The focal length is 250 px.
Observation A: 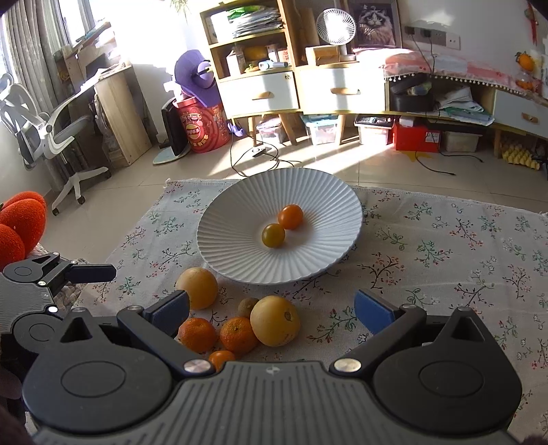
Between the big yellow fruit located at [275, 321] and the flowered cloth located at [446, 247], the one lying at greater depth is the flowered cloth.
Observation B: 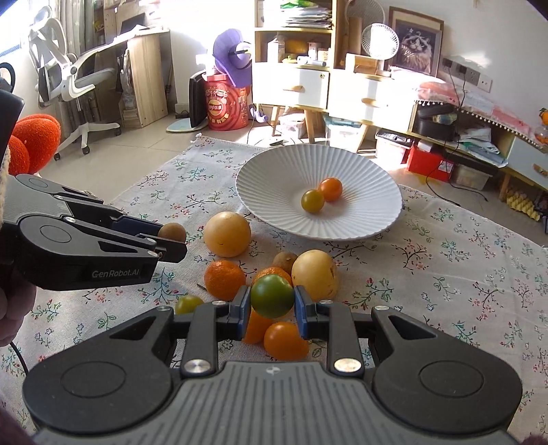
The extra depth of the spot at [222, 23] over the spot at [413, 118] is 250 mm.
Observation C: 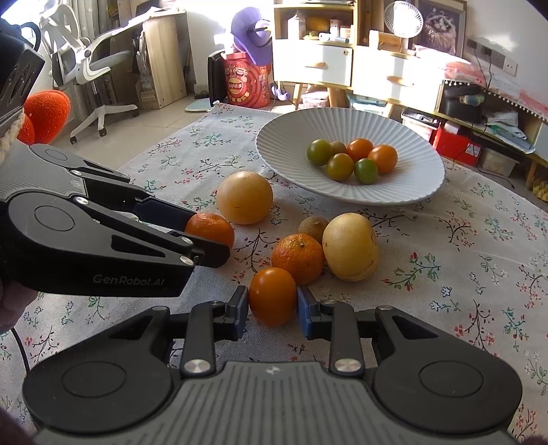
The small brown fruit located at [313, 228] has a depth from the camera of 193 mm.
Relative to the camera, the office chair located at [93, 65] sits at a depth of 1005 mm.
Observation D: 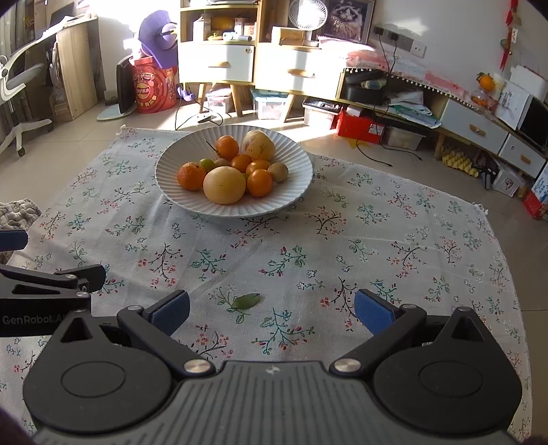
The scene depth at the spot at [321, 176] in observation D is 377 mm.
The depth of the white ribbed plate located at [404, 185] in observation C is 224 mm.
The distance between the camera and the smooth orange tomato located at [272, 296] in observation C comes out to 133 mm.
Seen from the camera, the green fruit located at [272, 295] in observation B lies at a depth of 132 mm.
